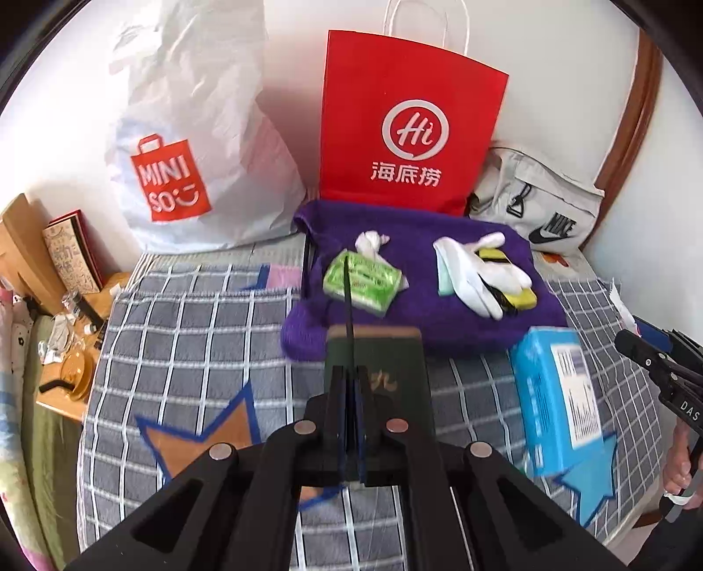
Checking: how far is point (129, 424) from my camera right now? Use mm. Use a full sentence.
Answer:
Measured from the camera, point (129, 424) is 182 millimeters away.
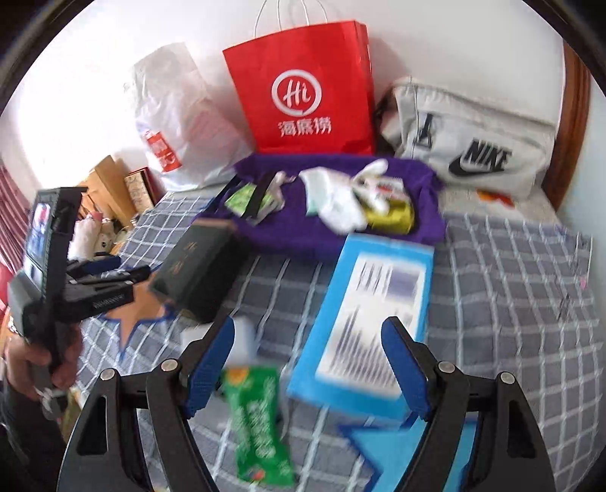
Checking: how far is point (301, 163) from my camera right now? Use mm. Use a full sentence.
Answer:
Measured from the camera, point (301, 163) is 409 millimeters away.
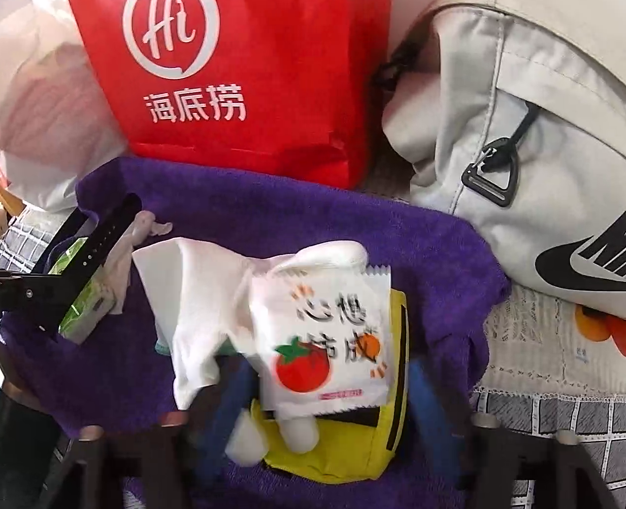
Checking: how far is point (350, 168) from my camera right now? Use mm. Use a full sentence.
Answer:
Measured from the camera, point (350, 168) is 202 millimeters away.
